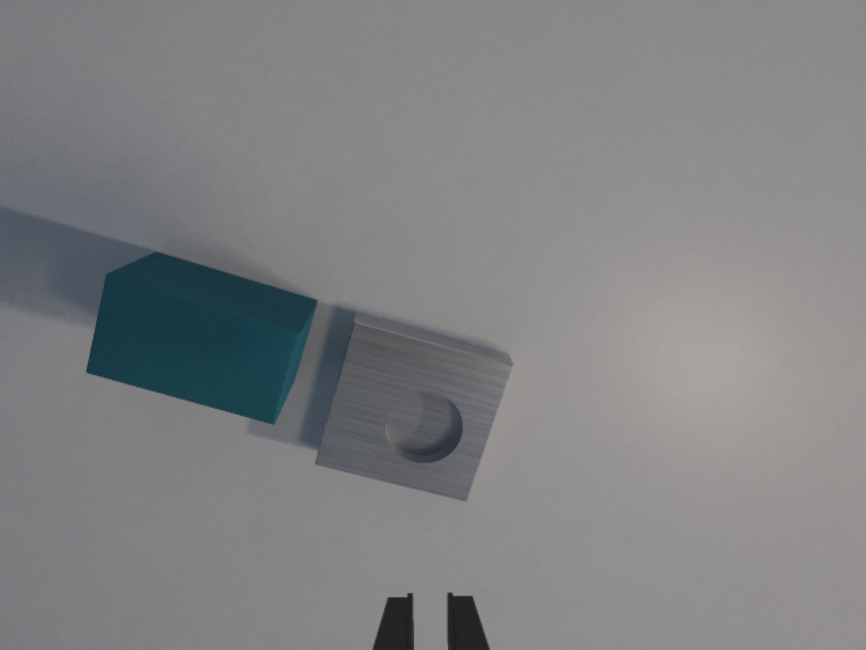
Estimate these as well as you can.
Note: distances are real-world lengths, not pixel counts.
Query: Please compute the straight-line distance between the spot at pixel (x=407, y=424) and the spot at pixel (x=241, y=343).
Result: 80 millimeters
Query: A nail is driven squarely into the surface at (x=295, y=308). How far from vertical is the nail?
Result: 90 deg
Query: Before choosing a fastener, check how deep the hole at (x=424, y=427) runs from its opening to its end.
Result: 8 millimeters
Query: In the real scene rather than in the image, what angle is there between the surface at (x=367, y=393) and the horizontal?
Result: 0 deg
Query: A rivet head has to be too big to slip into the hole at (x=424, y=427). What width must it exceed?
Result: 30 millimeters
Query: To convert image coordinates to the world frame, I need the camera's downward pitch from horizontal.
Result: 75 deg
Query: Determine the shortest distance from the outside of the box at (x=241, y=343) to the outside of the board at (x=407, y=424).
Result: 15 millimeters
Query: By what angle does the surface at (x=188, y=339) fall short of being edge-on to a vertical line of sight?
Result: 90 deg
